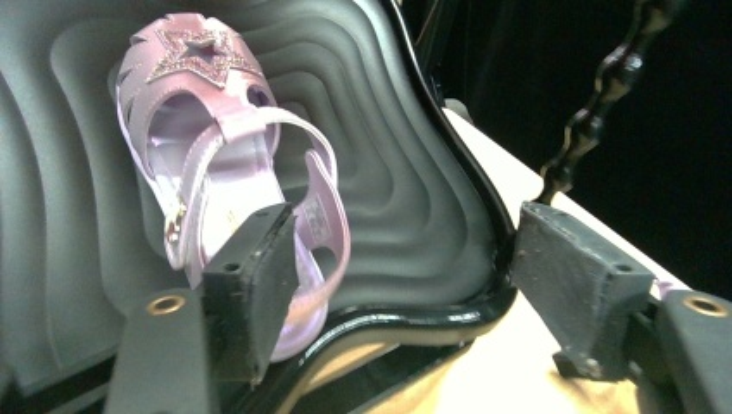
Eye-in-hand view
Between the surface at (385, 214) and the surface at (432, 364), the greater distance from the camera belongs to the surface at (432, 364).
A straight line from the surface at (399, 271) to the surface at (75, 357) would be one hundred fifty-six millimetres long.
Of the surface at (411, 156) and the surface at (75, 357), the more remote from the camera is the surface at (411, 156).
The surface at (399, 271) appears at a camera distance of two hundred eighteen millimetres.
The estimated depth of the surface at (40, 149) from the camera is one hundred seventy-seven millimetres.
